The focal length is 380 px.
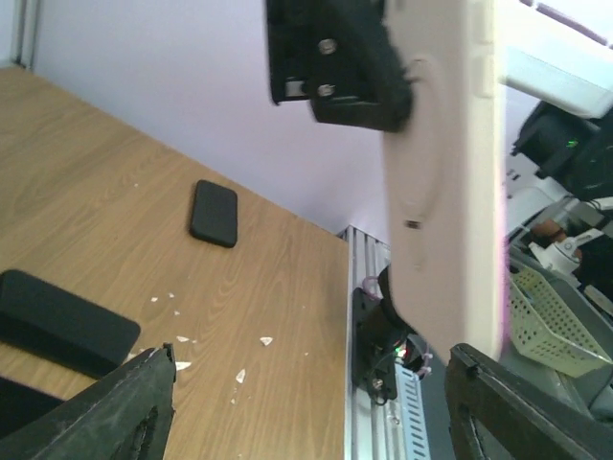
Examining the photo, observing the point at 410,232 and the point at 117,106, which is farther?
the point at 117,106

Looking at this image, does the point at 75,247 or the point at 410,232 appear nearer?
the point at 410,232

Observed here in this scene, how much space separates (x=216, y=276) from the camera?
20.86 inches

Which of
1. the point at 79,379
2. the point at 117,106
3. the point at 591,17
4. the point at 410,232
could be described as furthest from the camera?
the point at 117,106

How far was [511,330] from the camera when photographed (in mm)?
815

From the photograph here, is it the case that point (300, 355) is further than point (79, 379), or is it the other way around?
point (300, 355)

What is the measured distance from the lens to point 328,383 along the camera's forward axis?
1.600 feet

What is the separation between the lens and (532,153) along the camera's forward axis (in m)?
0.42

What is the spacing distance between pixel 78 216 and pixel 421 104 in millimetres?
490

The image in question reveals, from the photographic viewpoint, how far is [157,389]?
0.286ft

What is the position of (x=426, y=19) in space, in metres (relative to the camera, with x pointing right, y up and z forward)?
(0.039, 0.069, 0.120)

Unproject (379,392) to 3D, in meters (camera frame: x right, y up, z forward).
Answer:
(0.102, -0.216, 0.511)

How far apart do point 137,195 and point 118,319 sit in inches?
9.36

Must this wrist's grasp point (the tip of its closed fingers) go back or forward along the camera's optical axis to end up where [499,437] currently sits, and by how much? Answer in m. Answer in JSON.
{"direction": "back", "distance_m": 0.026}

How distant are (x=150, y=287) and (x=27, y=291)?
0.13 meters

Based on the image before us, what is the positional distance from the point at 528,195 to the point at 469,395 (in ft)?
1.32

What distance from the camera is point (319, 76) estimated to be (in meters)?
0.19

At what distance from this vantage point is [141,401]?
3.10 inches

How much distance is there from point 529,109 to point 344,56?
0.65m

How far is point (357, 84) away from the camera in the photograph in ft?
0.60

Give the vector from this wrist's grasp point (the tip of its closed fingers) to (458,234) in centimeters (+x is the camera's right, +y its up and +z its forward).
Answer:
(4.3, 3.4, 1.2)

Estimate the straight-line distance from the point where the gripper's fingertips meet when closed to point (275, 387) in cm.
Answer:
38.1

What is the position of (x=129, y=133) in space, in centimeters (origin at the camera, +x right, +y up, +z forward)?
(-32.1, 18.4, 68.4)

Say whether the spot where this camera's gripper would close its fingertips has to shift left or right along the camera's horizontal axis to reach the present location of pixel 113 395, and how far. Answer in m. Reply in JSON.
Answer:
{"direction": "left", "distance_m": 0.036}

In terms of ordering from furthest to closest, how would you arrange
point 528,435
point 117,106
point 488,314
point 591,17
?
point 117,106 > point 591,17 > point 488,314 > point 528,435

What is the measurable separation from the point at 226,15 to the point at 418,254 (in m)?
0.66

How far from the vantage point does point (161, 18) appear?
65.7 cm
